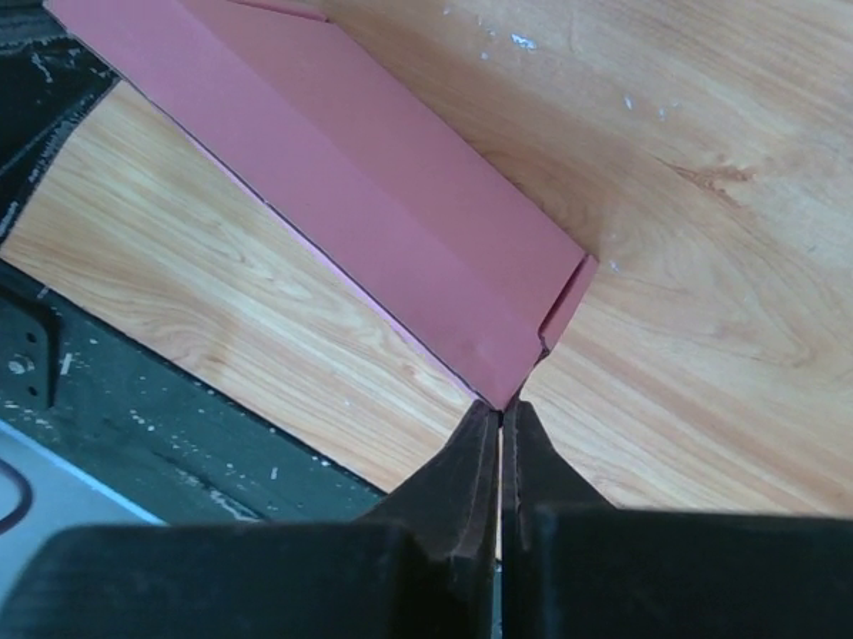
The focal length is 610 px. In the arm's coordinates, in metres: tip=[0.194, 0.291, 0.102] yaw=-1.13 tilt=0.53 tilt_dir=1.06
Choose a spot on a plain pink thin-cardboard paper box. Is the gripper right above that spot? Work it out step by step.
Plain pink thin-cardboard paper box: pixel (267, 84)
Where the gripper would land: (563, 288)
Offset right in the image ≈ -0.053 m
Offset up in the image ≈ 0.074 m
Image right, in the arm's axes = (cos(yaw), sin(yaw)) = (cos(-1.13), sin(-1.13)) = (0.427, -0.904)
Image up, in the arm's axes = (-sin(yaw), cos(yaw)) = (0.904, 0.427)
Move = offset right · image right + offset up · image up = -0.053 · (0.427, -0.904) + 0.074 · (0.904, 0.427) = (0.044, 0.080) m
Goal = tip + move = (0.194, 0.291) + (0.044, 0.080) = (0.238, 0.371) m
Length of the move = √(0.044² + 0.080²) = 0.091 m
Lined up (within 0.02 m)? 0.091 ≥ 0.02, so no
